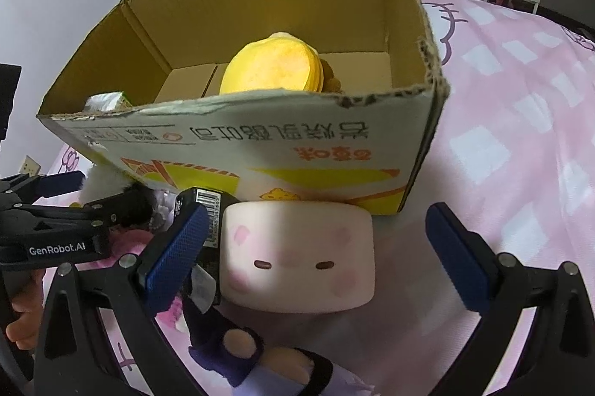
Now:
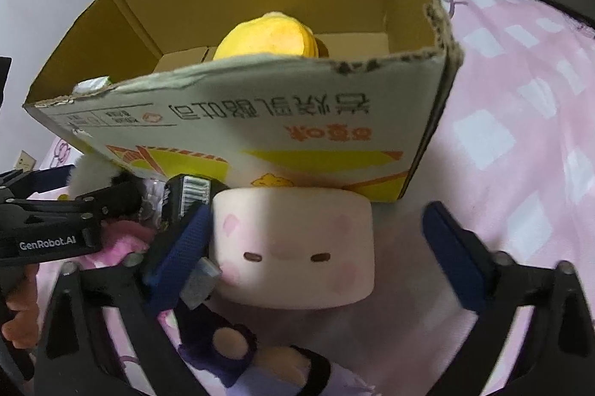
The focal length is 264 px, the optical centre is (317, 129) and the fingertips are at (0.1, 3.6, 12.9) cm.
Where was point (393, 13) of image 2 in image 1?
[393, 36]
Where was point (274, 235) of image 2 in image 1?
[282, 245]
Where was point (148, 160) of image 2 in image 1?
[162, 173]
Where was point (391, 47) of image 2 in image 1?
[392, 65]
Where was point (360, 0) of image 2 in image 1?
[362, 21]
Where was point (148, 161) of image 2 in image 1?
[161, 174]
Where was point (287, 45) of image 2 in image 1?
[293, 66]
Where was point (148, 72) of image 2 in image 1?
[166, 94]
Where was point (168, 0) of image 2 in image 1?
[178, 18]
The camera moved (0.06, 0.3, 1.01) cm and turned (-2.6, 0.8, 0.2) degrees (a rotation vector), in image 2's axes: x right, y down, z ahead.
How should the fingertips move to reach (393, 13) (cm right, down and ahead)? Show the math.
Same point in image 1: (393, 36)
Lens distortion: too large to triangulate
Depth ≈ 15.0 cm
Right of the camera ≈ 4.8 cm
Down from the camera ≈ -7.3 cm
From the fingertips = (right, down, depth) − fingertips = (4.8, -7.3, 15.0) − (0.1, 3.6, 12.9) = (4.7, -10.9, 2.1) cm
Would the fingertips close on that exact spot? no
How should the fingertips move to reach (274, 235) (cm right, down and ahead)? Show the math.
Same point in image 1: (282, 245)
Lens distortion: small
Corrected for the turn = (282, 245) rotated by (2.6, -0.8, -0.2) degrees = (279, 231)
Parallax in x = 279 − 274 = 5 px, too small to triangulate
Depth ≈ 9.3 cm
Right of the camera ≈ -1.6 cm
Down from the camera ≈ 4.0 cm
From the fingertips = (right, down, depth) − fingertips = (-1.6, 4.0, 9.3) − (0.1, 3.6, 12.9) = (-1.7, 0.4, -3.6) cm
Would the fingertips close on that exact spot? maybe
